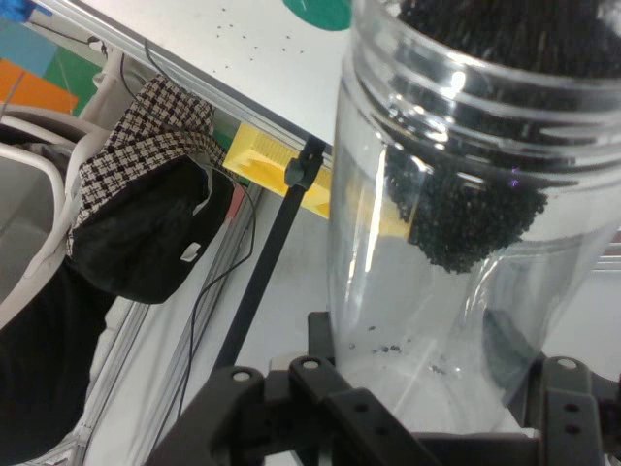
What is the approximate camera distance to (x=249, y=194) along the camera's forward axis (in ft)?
8.197

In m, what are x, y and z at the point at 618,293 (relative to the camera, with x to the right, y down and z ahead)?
(0.420, 0.083, 0.807)

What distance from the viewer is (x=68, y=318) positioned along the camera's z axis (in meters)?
1.246

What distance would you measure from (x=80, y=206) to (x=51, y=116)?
0.969 feet

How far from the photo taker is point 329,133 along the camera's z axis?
639 mm

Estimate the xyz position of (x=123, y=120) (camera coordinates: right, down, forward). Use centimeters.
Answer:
(-38.2, -23.1, 121.0)

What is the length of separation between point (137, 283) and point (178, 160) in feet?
0.950

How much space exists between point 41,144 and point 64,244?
0.241 m

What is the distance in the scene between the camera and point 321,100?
1.882ft

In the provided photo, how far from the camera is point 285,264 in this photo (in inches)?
74.42

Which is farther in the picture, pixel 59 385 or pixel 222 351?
pixel 59 385

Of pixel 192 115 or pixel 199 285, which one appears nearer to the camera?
pixel 192 115

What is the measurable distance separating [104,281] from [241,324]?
646 millimetres

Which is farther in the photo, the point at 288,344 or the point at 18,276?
the point at 288,344

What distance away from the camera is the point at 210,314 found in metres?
2.406

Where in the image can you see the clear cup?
(457,222)

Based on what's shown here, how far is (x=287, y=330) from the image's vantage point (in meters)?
1.671

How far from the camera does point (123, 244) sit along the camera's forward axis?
1194 millimetres
